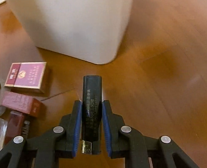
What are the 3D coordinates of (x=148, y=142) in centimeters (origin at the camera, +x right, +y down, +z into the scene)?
(3.0, 3.9, 7.5)

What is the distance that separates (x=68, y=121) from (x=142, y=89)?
0.185 meters

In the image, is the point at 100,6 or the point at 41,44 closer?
the point at 100,6

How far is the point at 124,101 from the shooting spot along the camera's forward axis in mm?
235

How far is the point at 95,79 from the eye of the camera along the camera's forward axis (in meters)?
0.126

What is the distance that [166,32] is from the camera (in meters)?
0.307

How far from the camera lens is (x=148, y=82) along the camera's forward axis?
0.250 meters

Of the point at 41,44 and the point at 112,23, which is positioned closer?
the point at 112,23

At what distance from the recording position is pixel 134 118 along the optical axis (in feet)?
0.729

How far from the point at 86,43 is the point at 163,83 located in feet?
0.569

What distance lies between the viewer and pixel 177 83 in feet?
0.815

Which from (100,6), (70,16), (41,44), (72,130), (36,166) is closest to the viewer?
(36,166)

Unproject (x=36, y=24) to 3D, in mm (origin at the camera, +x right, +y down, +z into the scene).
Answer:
(-123, -109, 197)

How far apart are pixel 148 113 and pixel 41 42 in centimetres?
26.7

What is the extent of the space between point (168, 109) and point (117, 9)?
199mm

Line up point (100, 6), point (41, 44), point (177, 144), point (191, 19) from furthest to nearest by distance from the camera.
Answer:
1. point (191, 19)
2. point (41, 44)
3. point (177, 144)
4. point (100, 6)

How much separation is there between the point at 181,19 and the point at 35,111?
1.595 ft

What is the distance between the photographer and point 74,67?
0.867 ft

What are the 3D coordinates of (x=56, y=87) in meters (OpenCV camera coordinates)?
(-0.092, 0.009, 0.245)

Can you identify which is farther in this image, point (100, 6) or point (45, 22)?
point (45, 22)

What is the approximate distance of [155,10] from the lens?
13.74 inches

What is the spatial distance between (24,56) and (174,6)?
0.530 meters

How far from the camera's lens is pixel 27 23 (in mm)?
199
